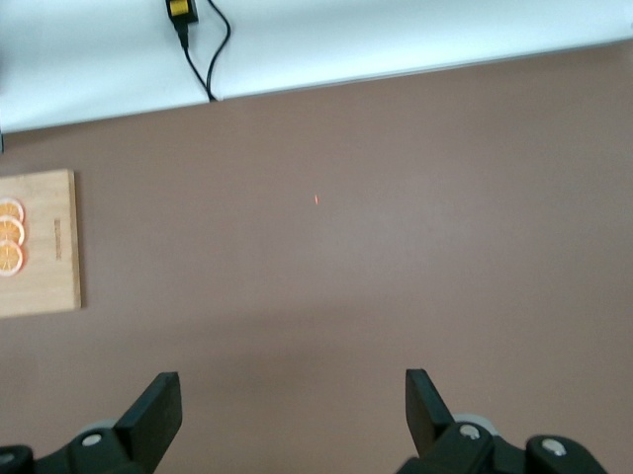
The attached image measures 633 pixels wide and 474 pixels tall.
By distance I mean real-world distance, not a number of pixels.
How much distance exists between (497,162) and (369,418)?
45.6 centimetres

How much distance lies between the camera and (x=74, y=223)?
25.39 inches

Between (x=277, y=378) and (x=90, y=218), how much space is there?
41.8 centimetres

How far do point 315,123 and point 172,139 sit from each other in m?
0.246

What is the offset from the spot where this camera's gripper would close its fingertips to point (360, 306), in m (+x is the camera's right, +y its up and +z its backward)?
(0.077, -0.049, -0.447)

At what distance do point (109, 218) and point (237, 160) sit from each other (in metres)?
0.242

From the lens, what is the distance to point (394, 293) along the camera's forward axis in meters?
0.609

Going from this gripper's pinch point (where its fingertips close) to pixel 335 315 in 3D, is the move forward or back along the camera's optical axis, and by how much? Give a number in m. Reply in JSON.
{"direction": "forward", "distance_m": 0.448}

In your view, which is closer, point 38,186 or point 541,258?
point 541,258

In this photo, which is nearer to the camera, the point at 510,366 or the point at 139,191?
the point at 510,366

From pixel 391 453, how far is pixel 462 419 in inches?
4.83

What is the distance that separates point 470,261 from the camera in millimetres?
605

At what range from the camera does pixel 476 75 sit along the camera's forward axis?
626mm

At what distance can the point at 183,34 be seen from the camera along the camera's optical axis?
2.150ft

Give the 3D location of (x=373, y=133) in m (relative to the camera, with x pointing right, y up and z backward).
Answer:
(0.090, 0.173, -0.630)

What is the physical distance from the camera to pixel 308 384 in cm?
60.7

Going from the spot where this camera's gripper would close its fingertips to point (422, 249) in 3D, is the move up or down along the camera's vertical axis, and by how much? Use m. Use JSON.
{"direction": "up", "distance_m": 0.043}

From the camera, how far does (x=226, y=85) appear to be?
2.143 feet

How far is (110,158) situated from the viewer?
658 millimetres

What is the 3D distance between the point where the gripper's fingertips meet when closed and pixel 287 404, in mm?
489

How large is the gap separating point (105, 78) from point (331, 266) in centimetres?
51.8

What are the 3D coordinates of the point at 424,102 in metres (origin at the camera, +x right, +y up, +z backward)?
(0.174, 0.225, -0.629)

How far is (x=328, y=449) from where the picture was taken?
1.957 feet

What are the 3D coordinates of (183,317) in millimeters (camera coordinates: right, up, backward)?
(-223, -130, -628)
